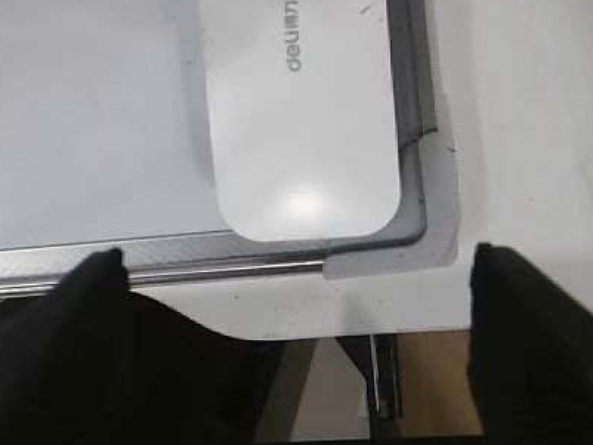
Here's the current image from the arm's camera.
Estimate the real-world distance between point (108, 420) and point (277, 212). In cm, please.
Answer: 13.6 cm
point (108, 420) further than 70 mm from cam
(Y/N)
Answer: Y
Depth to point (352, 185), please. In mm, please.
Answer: 237 mm
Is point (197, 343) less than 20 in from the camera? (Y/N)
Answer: Y
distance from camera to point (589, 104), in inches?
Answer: 10.3 in
